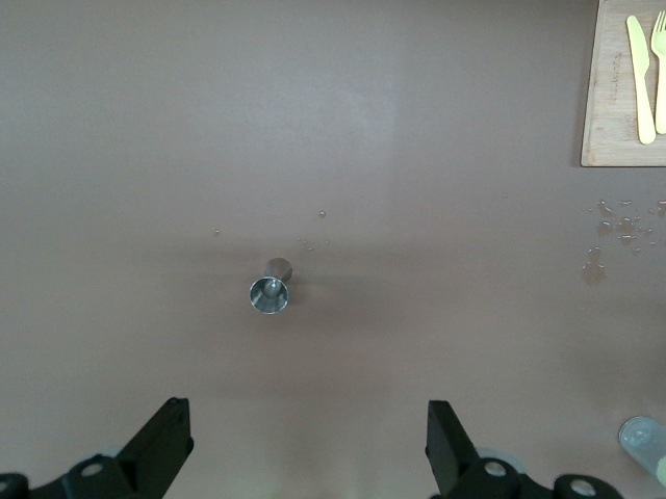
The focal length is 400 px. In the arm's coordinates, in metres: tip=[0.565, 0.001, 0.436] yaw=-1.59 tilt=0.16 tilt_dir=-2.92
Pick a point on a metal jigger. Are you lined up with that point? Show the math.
Metal jigger: at (269, 293)
Spot straight below the gripper: (317, 224)
Gap right in the image ≈ -0.064 m
Gap up in the image ≈ -0.071 m
Image right, in the arm's axes = (cos(yaw), sin(yaw)) = (cos(-1.59), sin(-1.59)) = (-0.019, -1.000)
Image up, in the arm's axes = (-sin(yaw), cos(yaw)) = (1.000, -0.019)
Move = gap right × image right + gap up × image up = -0.064 × (-0.019, -1.000) + (-0.071) × (1.000, -0.019) = (-0.070, 0.065) m
New position = tip + move = (0.565, 0.001) + (-0.070, 0.065) = (0.495, 0.066) m
Length of the move = √((-0.070)² + 0.065²) = 0.096 m
Lined up (within 0.02 m)? 0.096 ≥ 0.02, so no
